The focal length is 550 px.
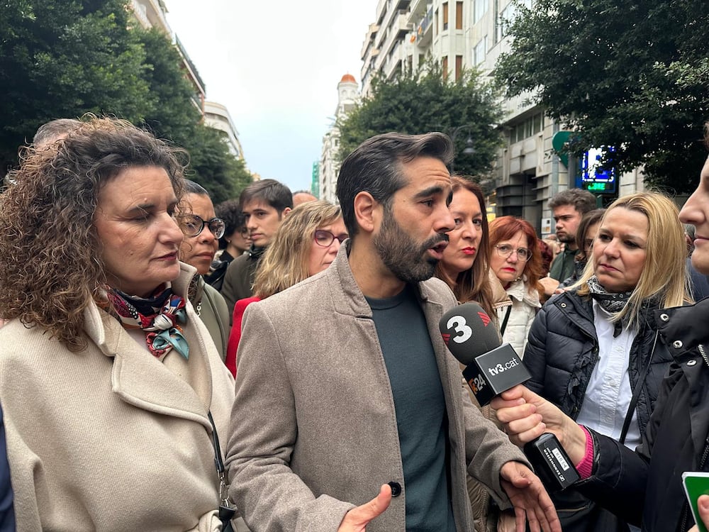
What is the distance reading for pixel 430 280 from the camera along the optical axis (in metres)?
2.35

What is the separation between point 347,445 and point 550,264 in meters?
6.10

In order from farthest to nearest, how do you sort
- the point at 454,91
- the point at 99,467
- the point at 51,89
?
the point at 454,91
the point at 51,89
the point at 99,467

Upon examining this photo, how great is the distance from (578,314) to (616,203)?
774 millimetres

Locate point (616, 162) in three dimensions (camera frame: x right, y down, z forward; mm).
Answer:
(6158, -2442, 13023)

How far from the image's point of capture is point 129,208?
6.30 ft

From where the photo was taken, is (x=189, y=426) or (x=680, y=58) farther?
(x=680, y=58)

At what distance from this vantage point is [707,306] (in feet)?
6.00

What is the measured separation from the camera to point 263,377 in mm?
1785

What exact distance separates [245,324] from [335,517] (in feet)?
2.26

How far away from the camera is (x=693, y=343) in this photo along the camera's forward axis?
182cm

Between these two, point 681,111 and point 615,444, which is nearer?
point 615,444

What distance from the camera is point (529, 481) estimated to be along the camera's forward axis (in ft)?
6.02

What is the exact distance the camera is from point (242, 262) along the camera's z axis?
4.64 m

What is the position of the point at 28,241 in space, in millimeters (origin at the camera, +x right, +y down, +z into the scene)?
(-1068, -80, 1816)

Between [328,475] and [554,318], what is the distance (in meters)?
1.87

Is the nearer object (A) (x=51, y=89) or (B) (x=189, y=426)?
(B) (x=189, y=426)

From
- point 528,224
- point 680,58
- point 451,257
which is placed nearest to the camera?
point 451,257

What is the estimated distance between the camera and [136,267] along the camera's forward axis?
194cm

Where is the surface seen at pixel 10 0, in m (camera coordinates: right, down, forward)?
(-7.39, -5.70, 11.90)

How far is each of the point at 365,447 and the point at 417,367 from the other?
357 mm

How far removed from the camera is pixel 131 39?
58.7ft

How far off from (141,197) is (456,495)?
5.02 ft
